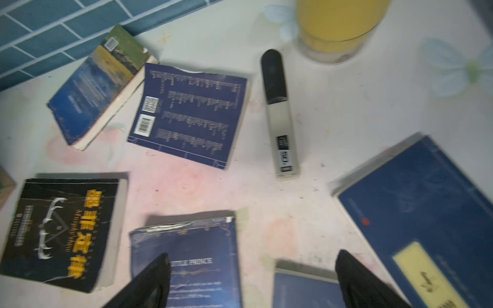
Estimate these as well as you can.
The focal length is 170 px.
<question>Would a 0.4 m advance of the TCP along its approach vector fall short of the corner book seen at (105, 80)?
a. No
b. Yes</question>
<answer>a. No</answer>
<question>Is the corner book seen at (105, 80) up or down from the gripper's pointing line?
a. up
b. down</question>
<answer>a. up</answer>
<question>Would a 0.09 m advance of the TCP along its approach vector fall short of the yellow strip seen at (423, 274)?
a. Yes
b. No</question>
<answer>b. No</answer>
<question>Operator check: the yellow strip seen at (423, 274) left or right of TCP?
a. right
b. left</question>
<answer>a. right</answer>
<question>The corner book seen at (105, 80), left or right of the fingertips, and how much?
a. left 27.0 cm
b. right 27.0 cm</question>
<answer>a. left 27.0 cm</answer>
